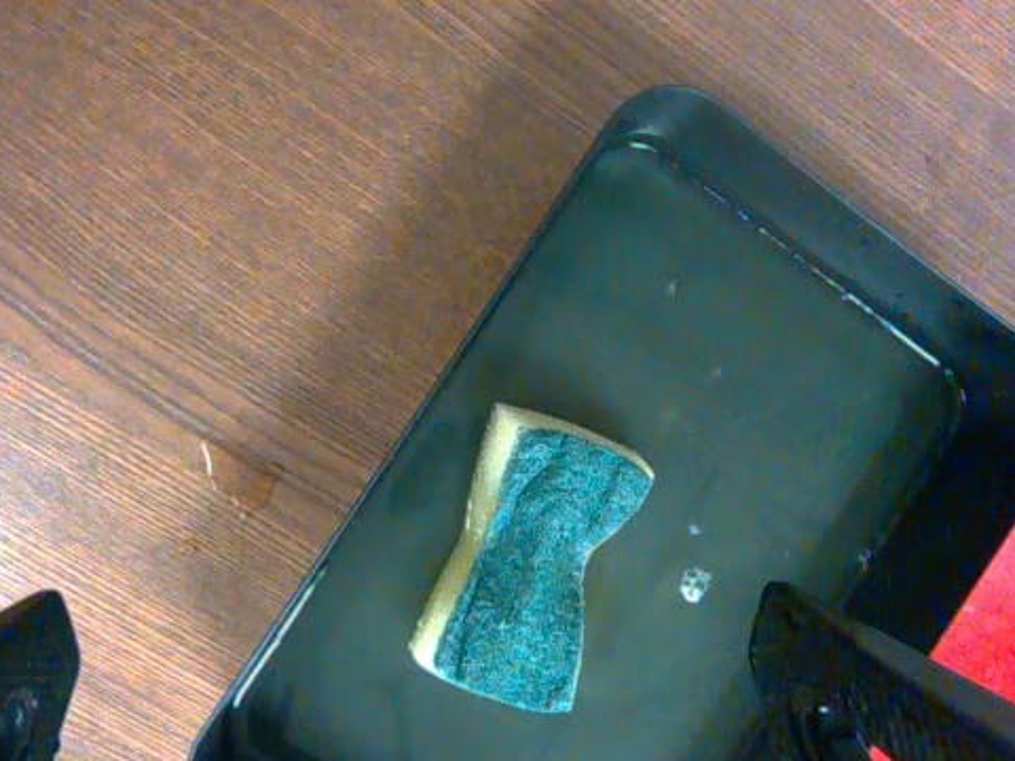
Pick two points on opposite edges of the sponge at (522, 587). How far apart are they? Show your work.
Actual span ~ 9.1 cm
Edge pixels: (484, 696), (579, 427)
Span in pixels = sqrt((579 - 484)**2 + (696 - 427)**2) = 285 px
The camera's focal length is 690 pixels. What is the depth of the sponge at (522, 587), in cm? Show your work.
Depth = focal length * actual span / span in pixels = 690 * 9.1 / 285 = 22.0 cm
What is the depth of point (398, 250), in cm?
24.3
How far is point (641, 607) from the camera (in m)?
0.253
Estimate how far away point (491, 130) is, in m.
0.245
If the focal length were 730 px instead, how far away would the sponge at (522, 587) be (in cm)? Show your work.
Depth = focal length * actual span / span in pixels = 730 * 9.1 / 285 = 23.3 cm
